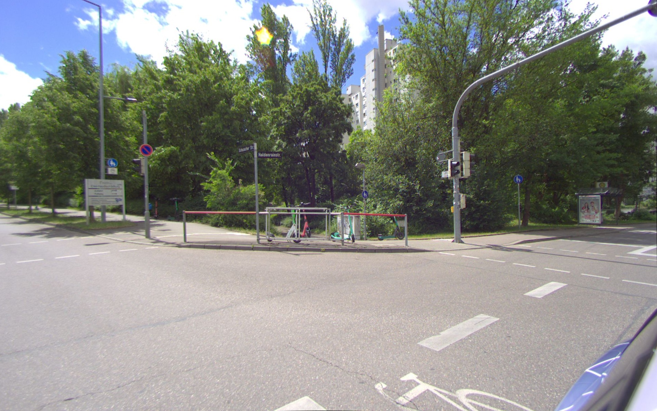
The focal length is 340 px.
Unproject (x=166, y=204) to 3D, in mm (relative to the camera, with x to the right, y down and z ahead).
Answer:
(-10561, 193, 22746)

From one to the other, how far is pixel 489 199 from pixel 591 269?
1086 centimetres

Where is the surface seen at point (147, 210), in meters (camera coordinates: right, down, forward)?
(-12.18, 0.61, 23.43)

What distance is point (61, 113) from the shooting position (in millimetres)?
15084

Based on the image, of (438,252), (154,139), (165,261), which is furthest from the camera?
(154,139)

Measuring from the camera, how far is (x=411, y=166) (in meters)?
20.7

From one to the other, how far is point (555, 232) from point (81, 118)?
22.6 m

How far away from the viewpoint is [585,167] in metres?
19.7

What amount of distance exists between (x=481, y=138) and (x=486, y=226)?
4.89 metres

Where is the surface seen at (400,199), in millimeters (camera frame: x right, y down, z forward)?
(4556, -103, 20262)

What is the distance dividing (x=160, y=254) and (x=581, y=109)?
2315 cm

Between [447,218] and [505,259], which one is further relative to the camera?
[447,218]

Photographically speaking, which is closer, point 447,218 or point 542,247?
point 542,247

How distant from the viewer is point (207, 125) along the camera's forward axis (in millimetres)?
21159

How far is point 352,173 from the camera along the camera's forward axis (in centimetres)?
4297

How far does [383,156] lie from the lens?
75.4ft

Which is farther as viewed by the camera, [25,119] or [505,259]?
[25,119]

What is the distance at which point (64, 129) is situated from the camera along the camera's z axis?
15197 millimetres

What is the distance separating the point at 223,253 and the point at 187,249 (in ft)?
4.89

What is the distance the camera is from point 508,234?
15.2 metres

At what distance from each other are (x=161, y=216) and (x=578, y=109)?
86.1ft

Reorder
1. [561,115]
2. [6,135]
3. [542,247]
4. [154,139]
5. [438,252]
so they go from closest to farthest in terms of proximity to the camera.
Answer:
[438,252] < [542,247] < [6,135] < [561,115] < [154,139]

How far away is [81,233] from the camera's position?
44.1 feet
